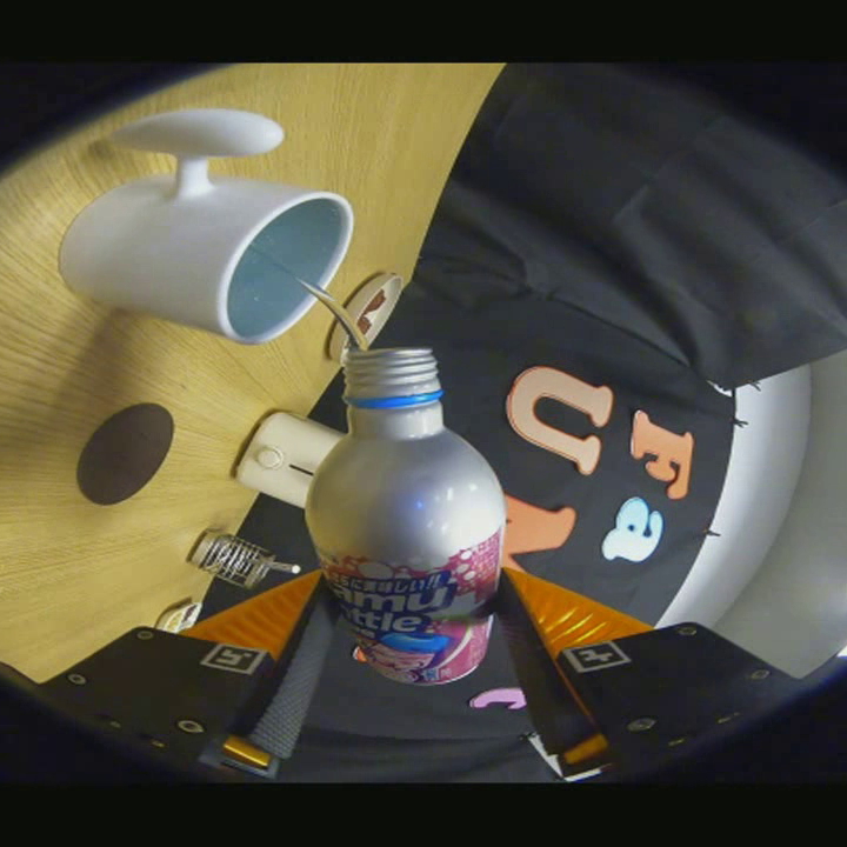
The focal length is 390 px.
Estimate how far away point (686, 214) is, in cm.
46.8
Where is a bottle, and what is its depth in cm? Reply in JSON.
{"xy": [402, 498], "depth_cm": 10.2}
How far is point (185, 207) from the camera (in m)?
0.08
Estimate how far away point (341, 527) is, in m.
0.11
